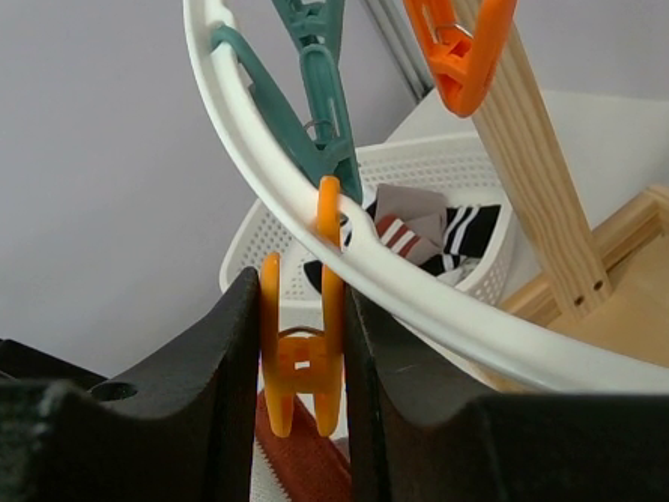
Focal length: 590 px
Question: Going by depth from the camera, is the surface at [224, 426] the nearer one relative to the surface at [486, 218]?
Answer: Yes

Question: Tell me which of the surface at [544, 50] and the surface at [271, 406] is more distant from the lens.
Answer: The surface at [544, 50]

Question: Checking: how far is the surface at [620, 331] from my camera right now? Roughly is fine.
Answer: 53 cm

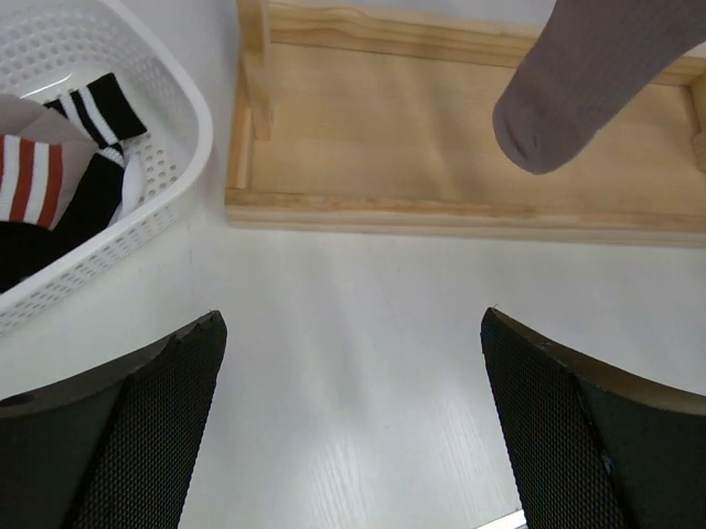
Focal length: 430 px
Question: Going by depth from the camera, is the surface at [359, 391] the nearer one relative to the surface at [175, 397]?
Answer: No

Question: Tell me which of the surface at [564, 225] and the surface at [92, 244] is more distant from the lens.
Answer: The surface at [564, 225]

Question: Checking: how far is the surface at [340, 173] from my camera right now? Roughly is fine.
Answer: 44 cm

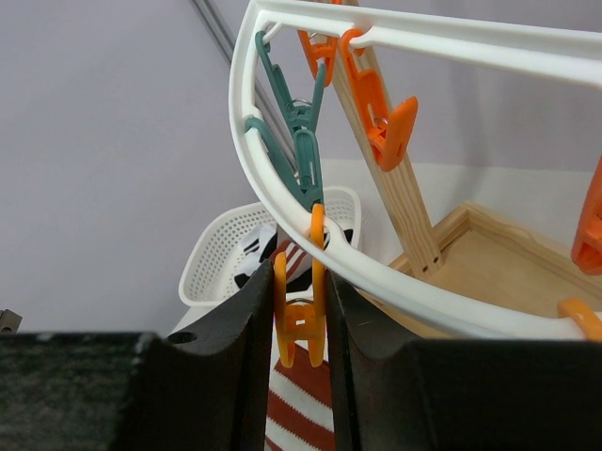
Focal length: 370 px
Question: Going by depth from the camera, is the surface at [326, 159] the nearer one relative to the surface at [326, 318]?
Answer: No

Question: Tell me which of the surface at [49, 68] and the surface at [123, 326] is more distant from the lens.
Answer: The surface at [123, 326]

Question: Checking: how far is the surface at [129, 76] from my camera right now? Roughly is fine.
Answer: 67 cm

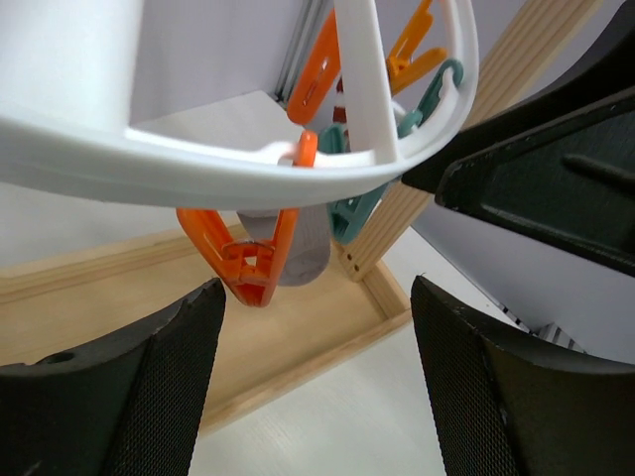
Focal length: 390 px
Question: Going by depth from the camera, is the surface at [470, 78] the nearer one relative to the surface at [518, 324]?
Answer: Yes

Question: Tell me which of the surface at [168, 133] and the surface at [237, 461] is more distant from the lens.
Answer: The surface at [168, 133]

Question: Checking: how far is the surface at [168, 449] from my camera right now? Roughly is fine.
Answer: 10 cm

